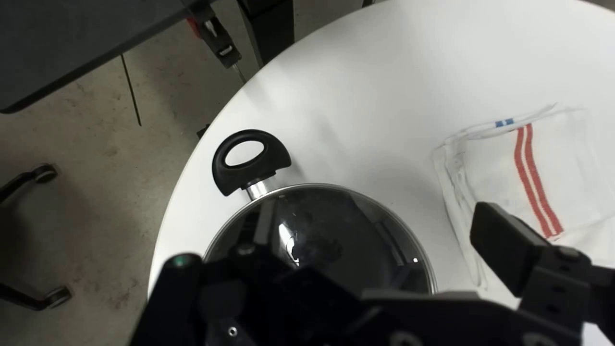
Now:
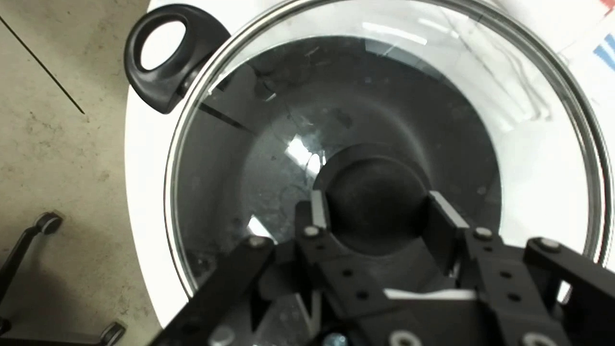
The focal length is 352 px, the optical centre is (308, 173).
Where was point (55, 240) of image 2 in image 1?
[41, 191]
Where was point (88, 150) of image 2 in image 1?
[108, 123]
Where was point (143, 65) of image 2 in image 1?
[226, 162]
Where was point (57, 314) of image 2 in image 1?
[13, 258]
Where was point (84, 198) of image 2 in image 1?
[85, 163]
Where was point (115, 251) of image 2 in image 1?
[93, 221]
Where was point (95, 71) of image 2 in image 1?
[144, 60]
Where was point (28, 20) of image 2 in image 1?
out of view
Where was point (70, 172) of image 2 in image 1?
[83, 136]
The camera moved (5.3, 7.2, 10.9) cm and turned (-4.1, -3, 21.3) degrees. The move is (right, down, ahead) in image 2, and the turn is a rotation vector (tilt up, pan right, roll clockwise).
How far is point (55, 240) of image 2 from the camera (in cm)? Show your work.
Match in image 1: (41, 191)
Lens distortion: small
Without the rotation = (41, 191) rotated by (4.1, 3, -21.3) degrees = (90, 254)
Disparity in x = 90 - 55 = 35 px
Pixels from centre = 90 - 308 = -218 px
Depth = (focal length * move right - pixels from centre * move ahead) / disparity = (352 * 5.3 - (-218) * 10.9) / 35 = (1865.6 - (-2376.2)) / 35 = 4241.8 / 35 = 121.2 cm
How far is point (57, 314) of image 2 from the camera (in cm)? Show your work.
Match in image 1: (13, 258)
Lens distortion: small
Without the rotation = (13, 258) rotated by (4.1, 3, -21.3) degrees = (92, 321)
Disparity in x = 92 - 57 = 35 px
Pixels from centre = 92 - 308 = -216 px
Depth = (focal length * move right - pixels from centre * move ahead) / disparity = (352 * 5.3 - (-216) * 10.9) / 35 = (1865.6 - (-2354.4)) / 35 = 4220 / 35 = 120.6 cm
